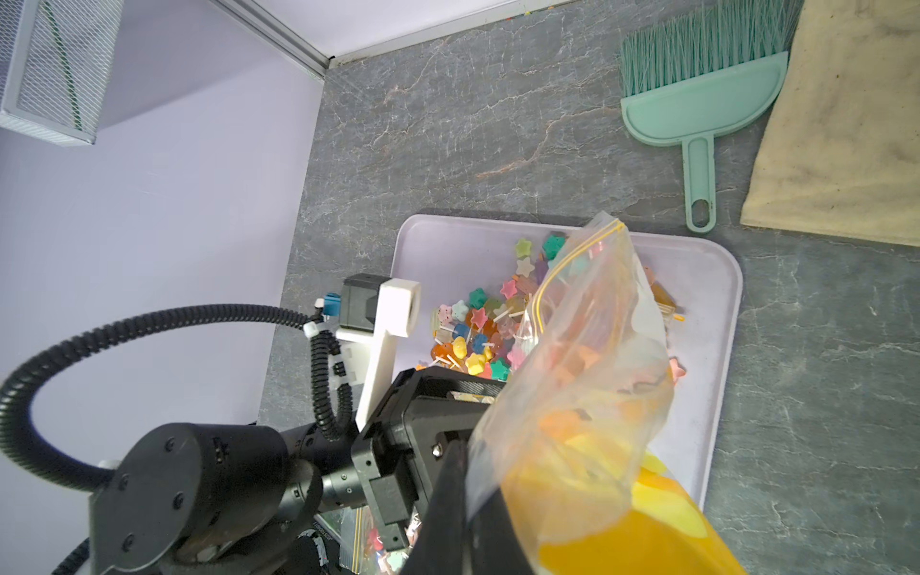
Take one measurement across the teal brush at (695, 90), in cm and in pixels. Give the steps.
Actual span: about 13.5 cm
Edges: (620, 54), (754, 119)
Span in pixels = sqrt((754 - 620)^2 + (119 - 54)^2) = 149 px
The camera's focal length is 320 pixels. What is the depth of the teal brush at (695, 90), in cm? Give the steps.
Depth = focal length * actual span / span in pixels = 320 * 13.5 / 149 = 29.0 cm
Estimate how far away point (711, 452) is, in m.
0.25
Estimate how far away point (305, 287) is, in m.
0.58
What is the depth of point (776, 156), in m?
0.26
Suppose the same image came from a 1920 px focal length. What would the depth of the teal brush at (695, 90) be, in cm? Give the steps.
Depth = focal length * actual span / span in pixels = 1920 * 13.5 / 149 = 174.0 cm
